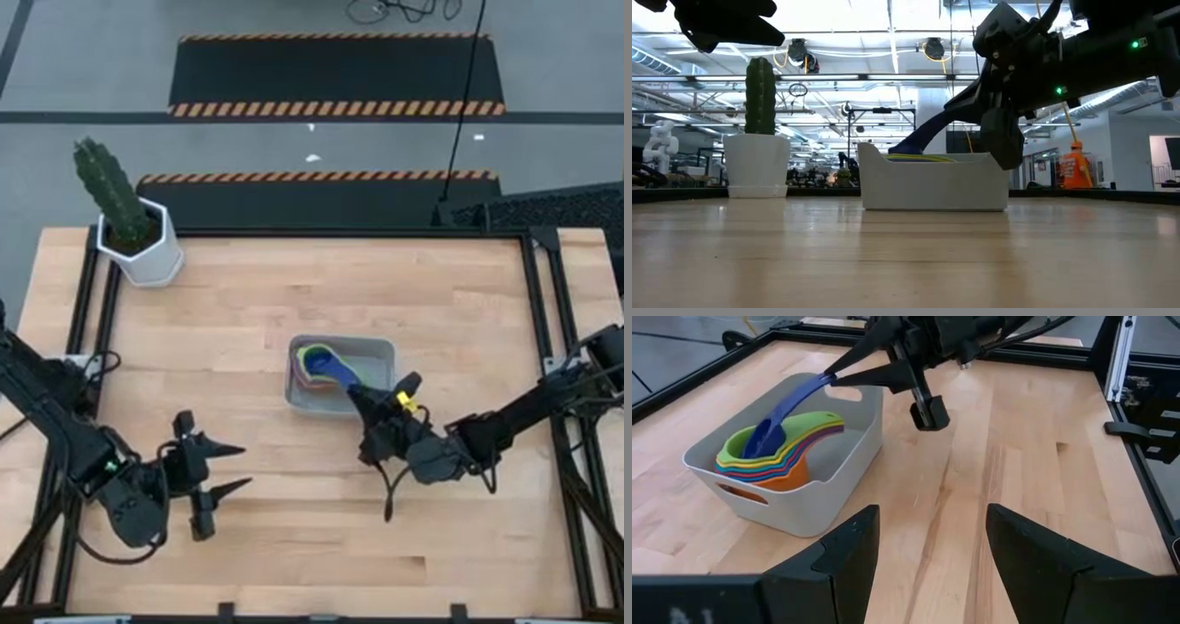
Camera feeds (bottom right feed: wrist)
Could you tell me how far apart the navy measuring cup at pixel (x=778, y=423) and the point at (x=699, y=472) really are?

Somewhere around 81 millimetres.

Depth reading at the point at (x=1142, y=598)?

The camera is 43 millimetres from the point at (x=1142, y=598).

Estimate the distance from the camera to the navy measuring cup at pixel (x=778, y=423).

Somewhere near 279 millimetres.

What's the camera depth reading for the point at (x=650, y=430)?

That's 420 millimetres.

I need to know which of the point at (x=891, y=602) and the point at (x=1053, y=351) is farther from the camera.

The point at (x=1053, y=351) lies farther out.

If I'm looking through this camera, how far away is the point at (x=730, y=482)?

About 233 millimetres.

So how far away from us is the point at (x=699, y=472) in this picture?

240 millimetres or so.

